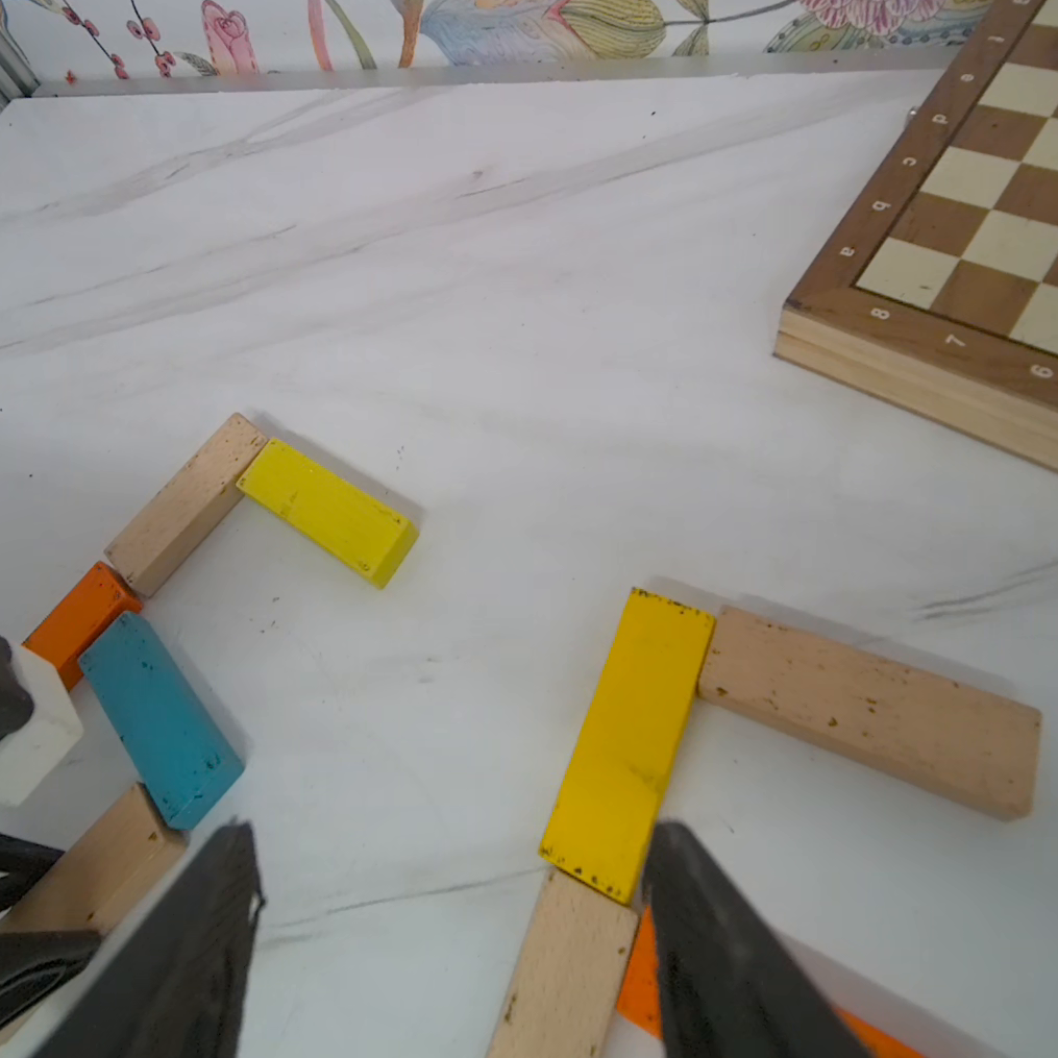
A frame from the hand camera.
Query: Do you know how wide the yellow block at (630, 738) is in millimetres? No need to be exact. Write numbers in words.
Result: thirty-one millimetres
